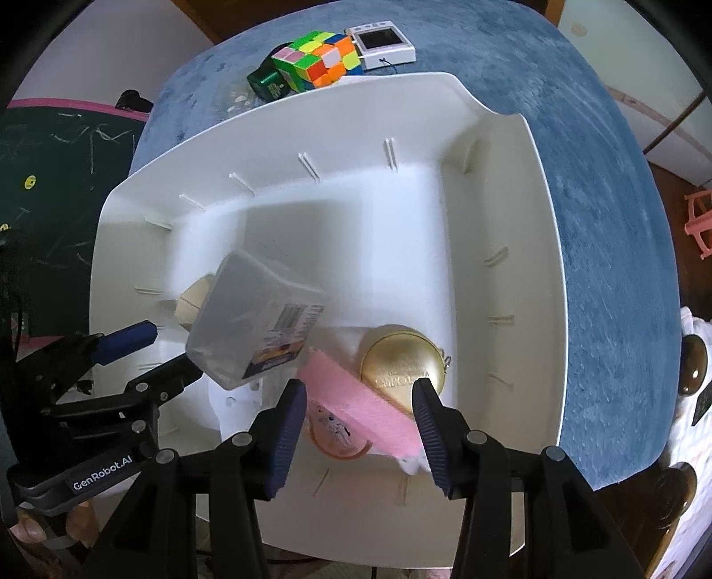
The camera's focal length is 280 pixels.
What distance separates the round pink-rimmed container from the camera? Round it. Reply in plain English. 0.16 meters from the camera.
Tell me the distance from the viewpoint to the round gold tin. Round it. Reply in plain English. About 0.16 meters.
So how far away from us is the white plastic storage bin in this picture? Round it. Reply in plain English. 0.11 meters or so.
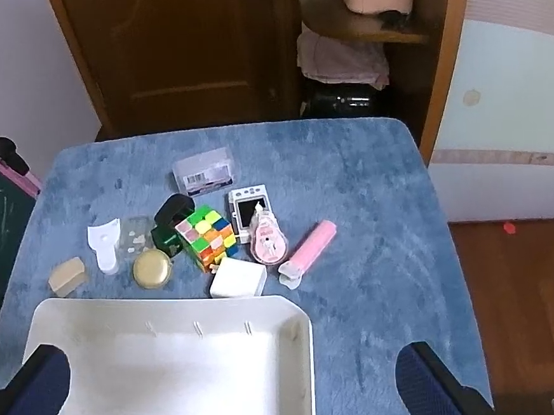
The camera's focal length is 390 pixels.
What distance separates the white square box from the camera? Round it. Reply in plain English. 0.46 meters from the camera.
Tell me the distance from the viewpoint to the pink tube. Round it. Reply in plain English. About 0.48 meters.
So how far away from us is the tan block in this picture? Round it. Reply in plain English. 0.51 meters or so.
